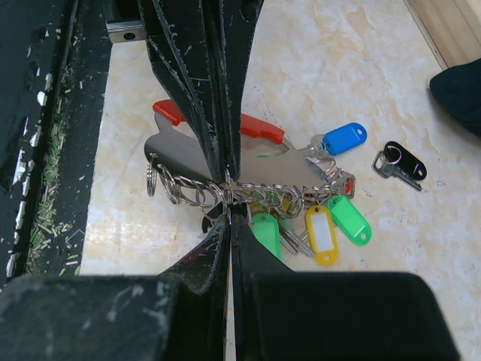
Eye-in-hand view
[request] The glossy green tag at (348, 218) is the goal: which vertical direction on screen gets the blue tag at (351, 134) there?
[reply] Down.
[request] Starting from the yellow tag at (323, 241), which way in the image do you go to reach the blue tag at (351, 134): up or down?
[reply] Up.
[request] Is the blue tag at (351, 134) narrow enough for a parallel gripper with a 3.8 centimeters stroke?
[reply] Yep.
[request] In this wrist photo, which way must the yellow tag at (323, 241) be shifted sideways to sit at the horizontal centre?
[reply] Left.
